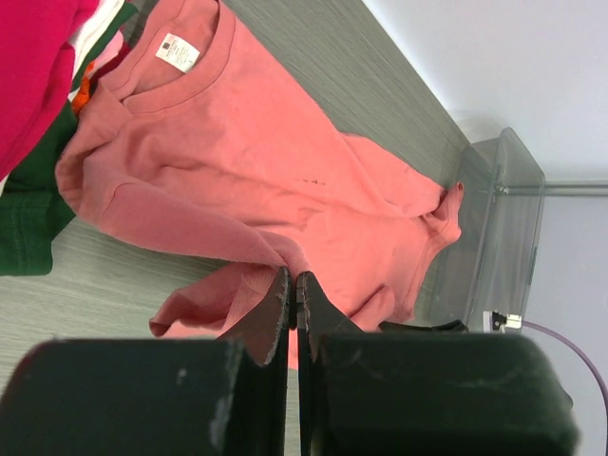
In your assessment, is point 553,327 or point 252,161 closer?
point 252,161

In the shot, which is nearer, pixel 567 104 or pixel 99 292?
pixel 99 292

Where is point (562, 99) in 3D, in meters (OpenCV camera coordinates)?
(0.421, -0.213, 0.601)

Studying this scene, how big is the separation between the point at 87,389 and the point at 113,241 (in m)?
0.332

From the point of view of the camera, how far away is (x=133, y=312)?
344 mm

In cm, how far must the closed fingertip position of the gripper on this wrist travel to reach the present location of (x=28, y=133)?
17.5

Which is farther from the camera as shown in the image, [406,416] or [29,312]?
[29,312]

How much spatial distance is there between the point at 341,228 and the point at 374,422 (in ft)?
1.646

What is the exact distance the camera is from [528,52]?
53.5 centimetres

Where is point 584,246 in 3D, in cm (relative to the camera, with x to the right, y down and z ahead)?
(60.8, 3.6, 80.1)

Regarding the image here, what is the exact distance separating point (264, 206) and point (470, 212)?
1.558 feet

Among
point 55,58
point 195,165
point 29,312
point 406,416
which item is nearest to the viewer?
point 406,416

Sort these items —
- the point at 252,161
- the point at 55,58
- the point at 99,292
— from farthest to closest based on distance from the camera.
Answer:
the point at 252,161 → the point at 99,292 → the point at 55,58

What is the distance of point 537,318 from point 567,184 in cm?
31.2

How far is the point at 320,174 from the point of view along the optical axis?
0.468m

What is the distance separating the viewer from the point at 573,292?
0.789 meters

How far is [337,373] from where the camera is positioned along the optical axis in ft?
0.109

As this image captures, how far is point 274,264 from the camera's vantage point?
0.506 ft

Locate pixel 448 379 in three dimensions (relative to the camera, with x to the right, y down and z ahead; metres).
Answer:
(0.012, 0.013, 0.032)

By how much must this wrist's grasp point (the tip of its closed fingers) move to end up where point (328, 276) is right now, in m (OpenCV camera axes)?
(0.036, 0.047, 0.369)

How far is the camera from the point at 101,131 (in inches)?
11.15

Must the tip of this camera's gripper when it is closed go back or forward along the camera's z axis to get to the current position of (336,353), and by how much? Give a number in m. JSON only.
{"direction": "back", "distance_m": 0.114}

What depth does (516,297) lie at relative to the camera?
0.838 meters

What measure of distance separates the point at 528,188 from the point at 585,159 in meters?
0.158

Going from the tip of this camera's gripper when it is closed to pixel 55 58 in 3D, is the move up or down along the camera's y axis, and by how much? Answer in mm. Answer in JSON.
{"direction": "up", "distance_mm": 114}

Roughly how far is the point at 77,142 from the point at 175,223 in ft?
0.452

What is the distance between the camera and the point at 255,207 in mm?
423
